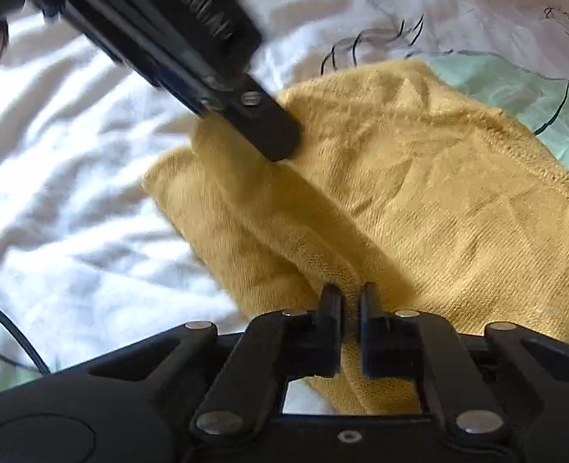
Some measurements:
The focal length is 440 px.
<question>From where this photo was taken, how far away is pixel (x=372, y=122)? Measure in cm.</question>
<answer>That's 22.1 centimetres.</answer>
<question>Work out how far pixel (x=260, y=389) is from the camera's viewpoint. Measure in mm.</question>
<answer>Pixel (x=260, y=389) sits about 69 millimetres away.</answer>
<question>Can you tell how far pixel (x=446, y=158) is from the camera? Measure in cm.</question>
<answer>Estimated at 21.6 centimetres.</answer>
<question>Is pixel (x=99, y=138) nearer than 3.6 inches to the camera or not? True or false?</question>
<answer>false</answer>
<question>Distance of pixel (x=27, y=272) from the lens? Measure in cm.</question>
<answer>Close to 15.6 centimetres.</answer>
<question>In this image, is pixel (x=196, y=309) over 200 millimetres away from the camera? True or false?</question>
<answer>false</answer>
